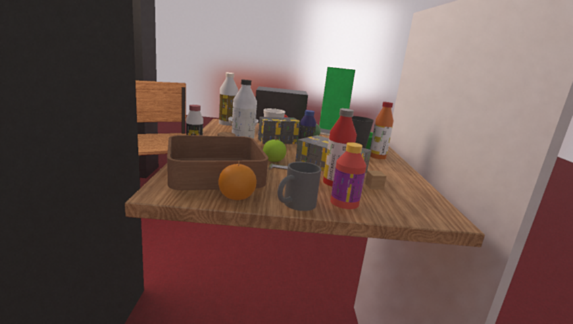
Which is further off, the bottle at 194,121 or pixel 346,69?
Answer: Probably pixel 346,69.
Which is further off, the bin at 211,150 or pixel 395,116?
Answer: Probably pixel 395,116.
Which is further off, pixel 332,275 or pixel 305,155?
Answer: Probably pixel 332,275.
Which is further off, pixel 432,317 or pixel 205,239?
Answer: Probably pixel 205,239.
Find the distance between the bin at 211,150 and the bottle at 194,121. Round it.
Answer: Close to 0.1 m.
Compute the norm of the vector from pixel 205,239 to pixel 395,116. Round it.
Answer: Just about 1.4 m.
